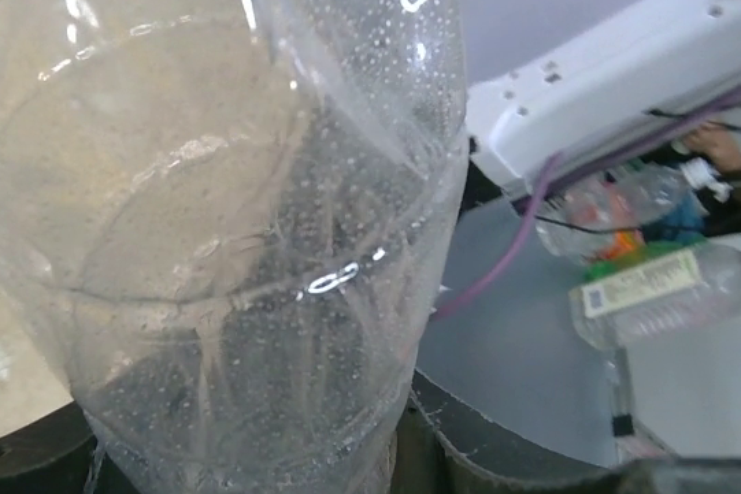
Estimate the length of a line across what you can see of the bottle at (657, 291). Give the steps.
Physical size ≈ 9.4 cm
Endpoints: (649, 260), (668, 329)
Size in the image = √((668 - 649)² + (329 - 260)²) = 72 px
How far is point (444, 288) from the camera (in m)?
0.56
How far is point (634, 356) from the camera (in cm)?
81.1
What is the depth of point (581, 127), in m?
0.36
